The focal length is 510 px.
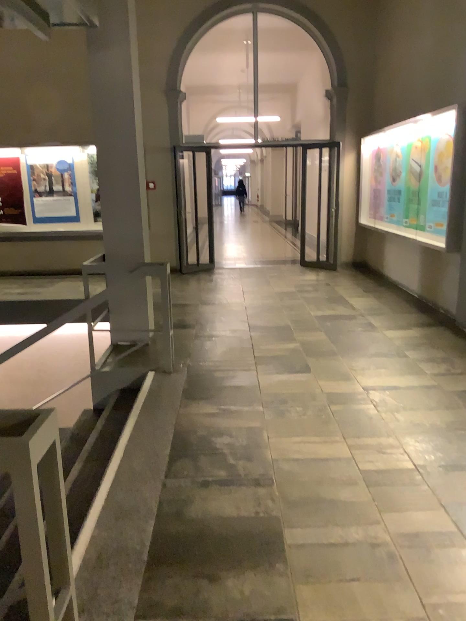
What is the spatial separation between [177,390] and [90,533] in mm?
1611

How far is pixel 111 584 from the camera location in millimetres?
1971

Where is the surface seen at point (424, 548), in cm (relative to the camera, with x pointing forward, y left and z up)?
(213, -80, -101)

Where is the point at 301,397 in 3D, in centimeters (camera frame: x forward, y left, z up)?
(364, -49, -67)

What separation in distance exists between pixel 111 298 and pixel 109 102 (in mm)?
1729

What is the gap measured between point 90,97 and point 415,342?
12.1 ft

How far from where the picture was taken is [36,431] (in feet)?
4.54

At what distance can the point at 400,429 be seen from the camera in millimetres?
3141

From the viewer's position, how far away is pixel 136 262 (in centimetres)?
477

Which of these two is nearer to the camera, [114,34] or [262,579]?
[262,579]

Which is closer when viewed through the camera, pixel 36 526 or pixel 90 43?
pixel 36 526

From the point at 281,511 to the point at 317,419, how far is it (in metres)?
0.99

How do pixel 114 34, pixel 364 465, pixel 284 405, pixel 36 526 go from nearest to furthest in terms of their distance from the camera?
pixel 36 526 < pixel 364 465 < pixel 284 405 < pixel 114 34

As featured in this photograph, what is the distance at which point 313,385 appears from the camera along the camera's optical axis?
384cm

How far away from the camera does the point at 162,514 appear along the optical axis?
2395mm

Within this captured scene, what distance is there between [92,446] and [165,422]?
49 centimetres

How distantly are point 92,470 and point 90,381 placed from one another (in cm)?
141

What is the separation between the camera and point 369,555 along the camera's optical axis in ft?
6.88

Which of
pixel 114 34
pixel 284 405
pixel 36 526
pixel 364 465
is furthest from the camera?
pixel 114 34

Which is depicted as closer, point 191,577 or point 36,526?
point 36,526

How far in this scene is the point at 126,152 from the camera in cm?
461

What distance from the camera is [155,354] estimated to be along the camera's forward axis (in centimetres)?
460

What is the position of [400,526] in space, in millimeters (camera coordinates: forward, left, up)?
(2266, -741, -981)
